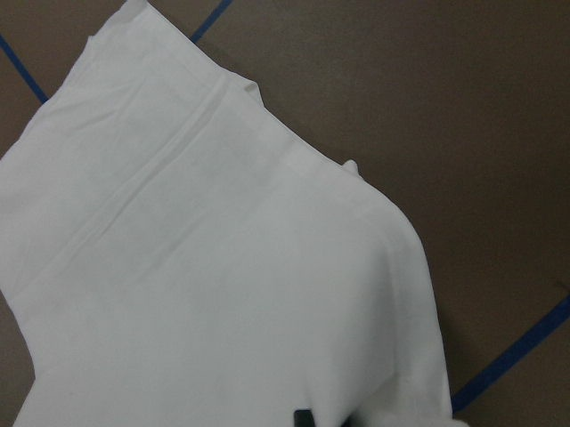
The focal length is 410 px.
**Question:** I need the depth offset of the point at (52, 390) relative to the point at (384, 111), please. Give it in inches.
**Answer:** 2.1

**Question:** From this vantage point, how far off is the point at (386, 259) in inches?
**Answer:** 10.2

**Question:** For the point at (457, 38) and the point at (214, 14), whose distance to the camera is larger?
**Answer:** point at (214, 14)

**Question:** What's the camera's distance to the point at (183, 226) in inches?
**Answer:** 14.3

